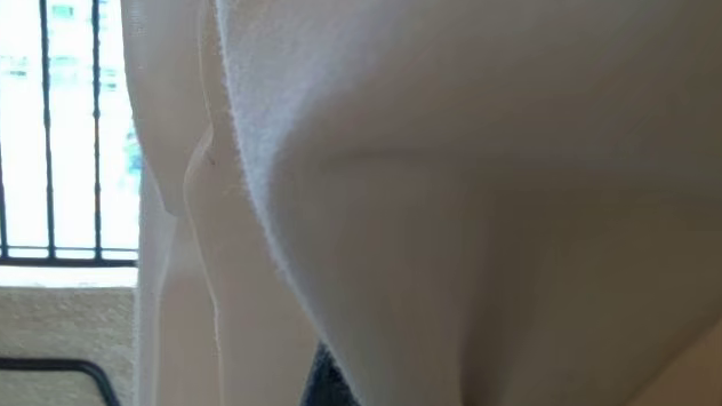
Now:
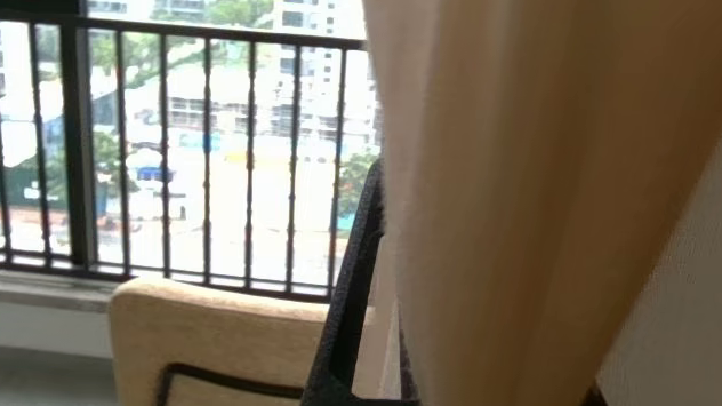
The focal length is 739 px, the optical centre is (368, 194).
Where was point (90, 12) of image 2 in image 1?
out of view
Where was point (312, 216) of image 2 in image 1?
[73, 176]
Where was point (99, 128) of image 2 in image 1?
out of view
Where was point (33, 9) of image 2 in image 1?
out of view
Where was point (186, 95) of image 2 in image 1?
out of view
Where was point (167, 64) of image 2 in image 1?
out of view
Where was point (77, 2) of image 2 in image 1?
out of view
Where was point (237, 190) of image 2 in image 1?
out of view
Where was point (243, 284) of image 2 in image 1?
out of view
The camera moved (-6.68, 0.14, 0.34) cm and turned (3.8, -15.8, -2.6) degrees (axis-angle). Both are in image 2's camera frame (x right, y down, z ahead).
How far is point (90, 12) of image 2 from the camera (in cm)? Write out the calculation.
Match in image 1: out of view, so can't triangulate
Depth ≈ 199.0 cm
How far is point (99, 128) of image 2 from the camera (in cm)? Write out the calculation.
Match in image 1: out of view, so can't triangulate
Depth ≈ 209.3 cm
